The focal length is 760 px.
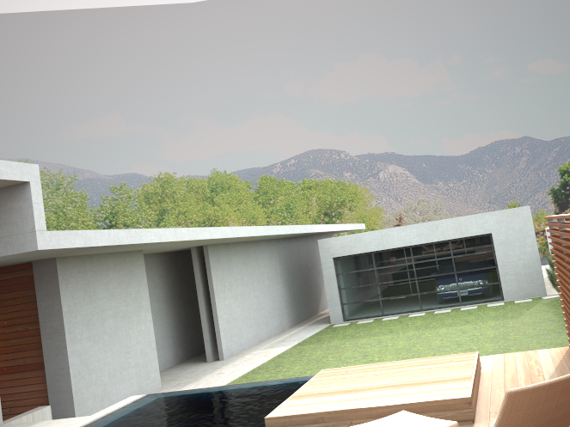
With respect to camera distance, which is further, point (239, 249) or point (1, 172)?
point (239, 249)

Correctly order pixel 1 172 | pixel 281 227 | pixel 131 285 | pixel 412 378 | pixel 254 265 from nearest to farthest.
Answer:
pixel 412 378, pixel 1 172, pixel 131 285, pixel 281 227, pixel 254 265

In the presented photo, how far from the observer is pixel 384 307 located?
24735mm

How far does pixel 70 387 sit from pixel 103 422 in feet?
10.2

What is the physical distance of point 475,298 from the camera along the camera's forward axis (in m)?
24.0

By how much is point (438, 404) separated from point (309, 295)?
72.0 ft

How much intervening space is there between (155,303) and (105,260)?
5.25 m

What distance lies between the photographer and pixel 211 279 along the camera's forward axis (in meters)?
19.8

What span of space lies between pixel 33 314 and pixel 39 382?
1.19 m

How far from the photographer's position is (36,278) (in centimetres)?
1321

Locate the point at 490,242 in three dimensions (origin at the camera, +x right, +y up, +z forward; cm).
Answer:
(643, -91, 2385)

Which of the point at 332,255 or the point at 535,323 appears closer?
the point at 535,323

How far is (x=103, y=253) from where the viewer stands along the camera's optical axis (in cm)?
1454

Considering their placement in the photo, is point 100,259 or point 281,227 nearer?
point 100,259

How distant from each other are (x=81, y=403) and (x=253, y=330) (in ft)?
30.8

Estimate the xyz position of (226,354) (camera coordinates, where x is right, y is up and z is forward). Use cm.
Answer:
(-151, -364, 1993)

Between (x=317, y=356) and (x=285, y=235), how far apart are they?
6534 millimetres

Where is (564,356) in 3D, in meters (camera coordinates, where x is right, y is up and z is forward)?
(3.46, -1.77, 9.52)

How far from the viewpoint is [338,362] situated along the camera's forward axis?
16.2 meters

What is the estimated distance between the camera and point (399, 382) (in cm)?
826

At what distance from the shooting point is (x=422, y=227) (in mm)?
24275

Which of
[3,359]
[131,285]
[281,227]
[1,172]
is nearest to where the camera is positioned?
[1,172]

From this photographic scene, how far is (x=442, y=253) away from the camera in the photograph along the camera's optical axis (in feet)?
79.6
